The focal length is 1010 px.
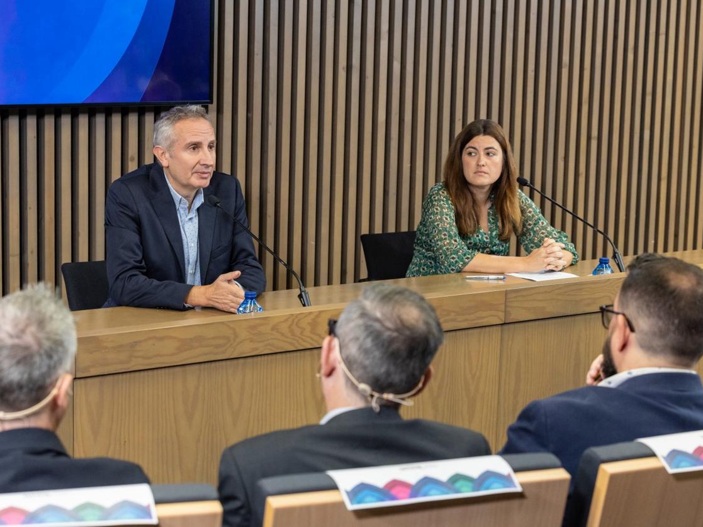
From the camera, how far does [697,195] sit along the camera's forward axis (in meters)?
6.94

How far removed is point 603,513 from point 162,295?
5.82 ft

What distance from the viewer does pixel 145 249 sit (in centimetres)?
356

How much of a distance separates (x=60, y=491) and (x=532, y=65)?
5.00 metres

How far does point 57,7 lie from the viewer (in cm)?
435

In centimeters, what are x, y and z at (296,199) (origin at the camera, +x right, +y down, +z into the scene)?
(-29, -33, 527)

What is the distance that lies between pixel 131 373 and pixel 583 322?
168 cm

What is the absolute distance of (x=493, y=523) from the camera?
1.64 metres

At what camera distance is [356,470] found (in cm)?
157

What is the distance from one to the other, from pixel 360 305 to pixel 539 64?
14.8 ft

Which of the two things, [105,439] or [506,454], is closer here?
[506,454]

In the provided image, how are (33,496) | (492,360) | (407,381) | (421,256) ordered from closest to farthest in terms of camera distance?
(33,496), (407,381), (492,360), (421,256)

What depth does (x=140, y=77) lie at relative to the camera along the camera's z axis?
4647 mm

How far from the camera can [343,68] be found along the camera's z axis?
5.30 metres

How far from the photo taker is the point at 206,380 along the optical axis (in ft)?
8.98

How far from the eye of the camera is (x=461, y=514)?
1605 millimetres

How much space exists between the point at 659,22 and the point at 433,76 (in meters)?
1.80

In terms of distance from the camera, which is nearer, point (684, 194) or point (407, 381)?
point (407, 381)

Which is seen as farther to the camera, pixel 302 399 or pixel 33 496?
pixel 302 399

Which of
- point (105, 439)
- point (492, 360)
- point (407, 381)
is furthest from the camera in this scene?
point (492, 360)

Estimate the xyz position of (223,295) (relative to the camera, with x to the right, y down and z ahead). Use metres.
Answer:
(-0.39, 0.10, 3.03)

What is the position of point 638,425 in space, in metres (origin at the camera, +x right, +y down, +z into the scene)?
(0.57, 0.32, 2.02)

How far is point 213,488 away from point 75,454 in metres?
1.17
